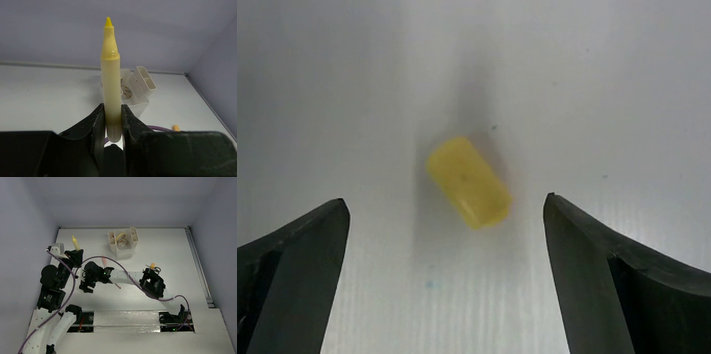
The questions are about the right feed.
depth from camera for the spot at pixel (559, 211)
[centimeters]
12.9 centimeters

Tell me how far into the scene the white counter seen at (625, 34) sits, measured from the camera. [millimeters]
195 millimeters

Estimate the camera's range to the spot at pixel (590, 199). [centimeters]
19.9 centimeters

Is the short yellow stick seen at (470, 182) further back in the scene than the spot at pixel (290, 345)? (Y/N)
Y

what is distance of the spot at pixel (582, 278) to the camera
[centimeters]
10.7 centimeters

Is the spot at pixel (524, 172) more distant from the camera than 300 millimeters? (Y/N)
N

